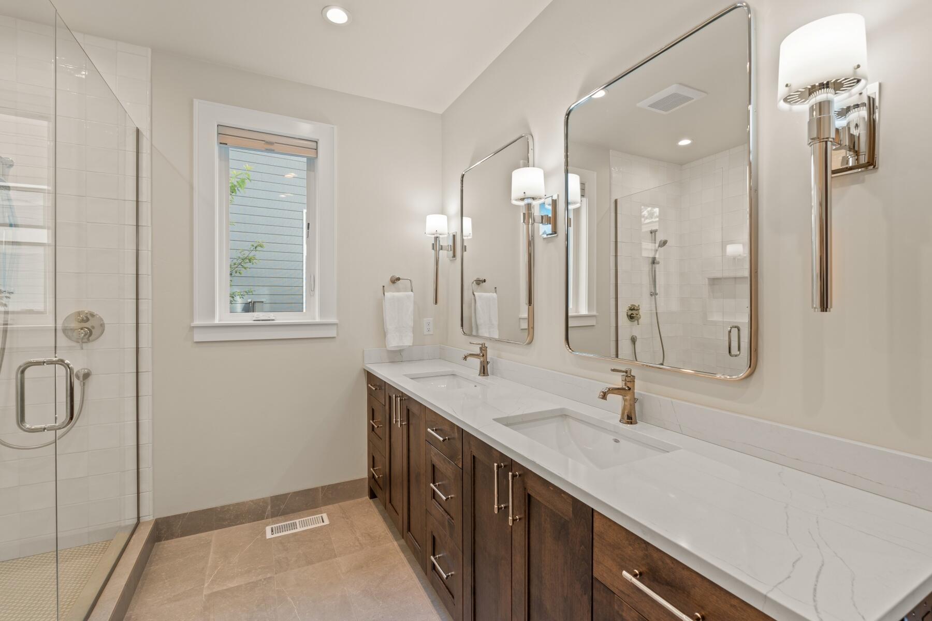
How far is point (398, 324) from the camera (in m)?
2.763
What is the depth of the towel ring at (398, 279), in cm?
285.3
